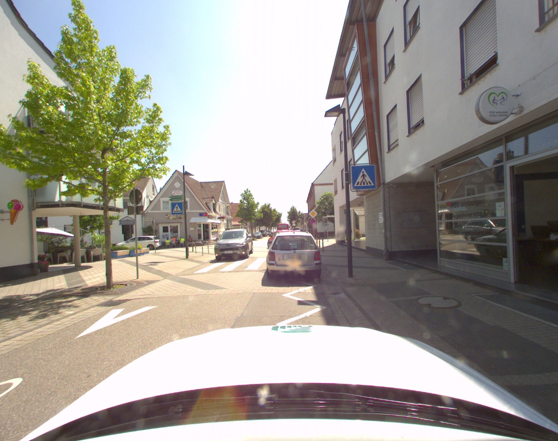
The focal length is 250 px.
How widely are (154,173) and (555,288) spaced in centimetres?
1143

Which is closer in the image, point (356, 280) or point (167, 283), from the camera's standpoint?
point (356, 280)

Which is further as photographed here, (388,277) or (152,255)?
(152,255)

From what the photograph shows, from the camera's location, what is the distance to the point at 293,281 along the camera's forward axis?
24.2 ft

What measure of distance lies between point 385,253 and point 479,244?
13.6 feet

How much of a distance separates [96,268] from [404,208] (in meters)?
14.3

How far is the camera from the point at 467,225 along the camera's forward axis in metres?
7.47

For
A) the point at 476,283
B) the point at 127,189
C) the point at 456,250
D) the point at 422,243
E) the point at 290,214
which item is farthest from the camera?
the point at 290,214

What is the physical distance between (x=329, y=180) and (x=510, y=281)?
40797mm

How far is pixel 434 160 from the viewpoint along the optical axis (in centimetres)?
701

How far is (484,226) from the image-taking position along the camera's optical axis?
7446mm

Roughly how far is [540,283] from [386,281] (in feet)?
9.70

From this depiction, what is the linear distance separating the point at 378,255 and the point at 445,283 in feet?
18.9

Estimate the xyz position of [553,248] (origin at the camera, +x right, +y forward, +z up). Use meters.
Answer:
(8.48, 7.41, -0.85)

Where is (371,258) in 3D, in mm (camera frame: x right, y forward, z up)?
(4200, 11242, -1700)

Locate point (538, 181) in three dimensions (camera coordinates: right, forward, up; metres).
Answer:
(29.74, 27.81, 4.34)

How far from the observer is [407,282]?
6310 mm

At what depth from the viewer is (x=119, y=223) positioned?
98.1 feet

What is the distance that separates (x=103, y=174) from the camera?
7.93 metres

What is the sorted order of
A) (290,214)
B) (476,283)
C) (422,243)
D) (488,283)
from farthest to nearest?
(290,214), (422,243), (476,283), (488,283)

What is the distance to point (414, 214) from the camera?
1027 centimetres

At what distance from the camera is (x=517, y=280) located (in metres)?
5.07

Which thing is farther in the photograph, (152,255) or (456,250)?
(152,255)
